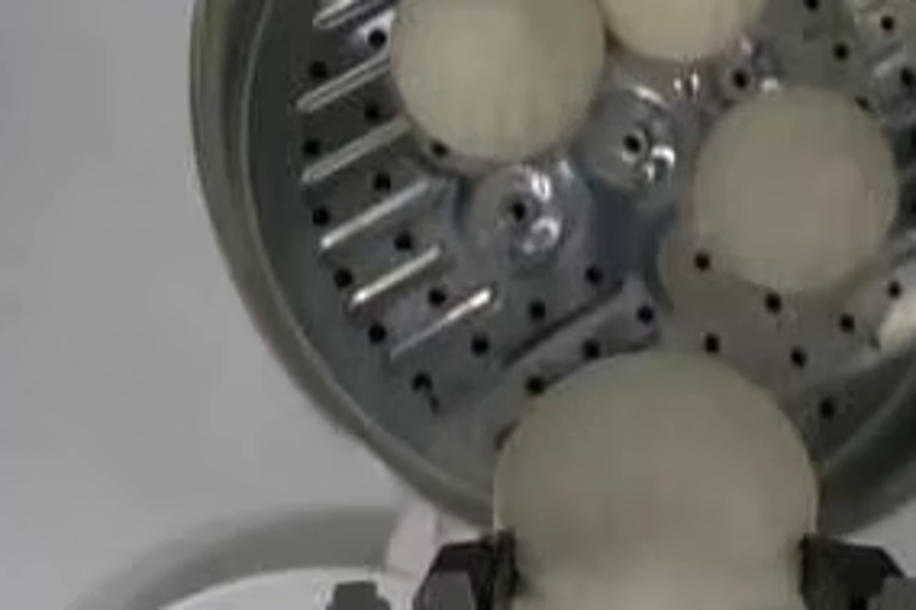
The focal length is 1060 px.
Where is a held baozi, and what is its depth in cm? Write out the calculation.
Pixel: (649, 498)
Opposite edges: (498, 505), (817, 505)
Span in pixels = 817 - 498 = 319 px
Real span ≈ 7.2 cm
Distance from the camera = focal length · real span / span in pixels = 1060 · 7.2 / 319 = 23.9 cm
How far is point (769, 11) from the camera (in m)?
0.421
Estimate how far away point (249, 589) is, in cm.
46.5
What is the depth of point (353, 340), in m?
0.369
